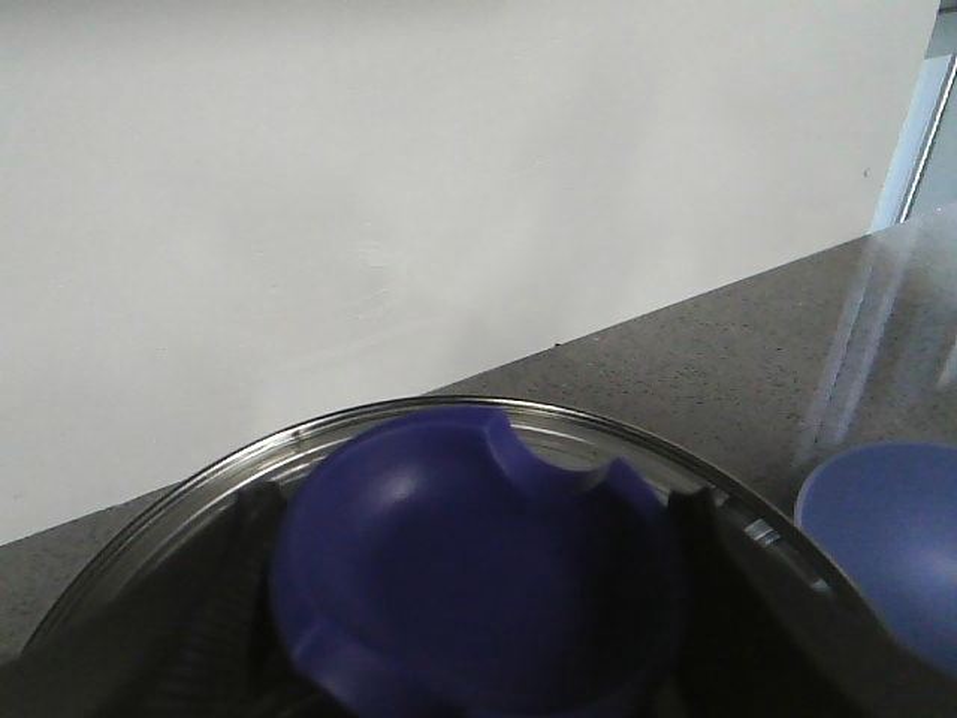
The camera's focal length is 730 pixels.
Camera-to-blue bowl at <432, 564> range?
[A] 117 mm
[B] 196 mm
A
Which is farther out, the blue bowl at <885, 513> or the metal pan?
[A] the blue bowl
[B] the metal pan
A
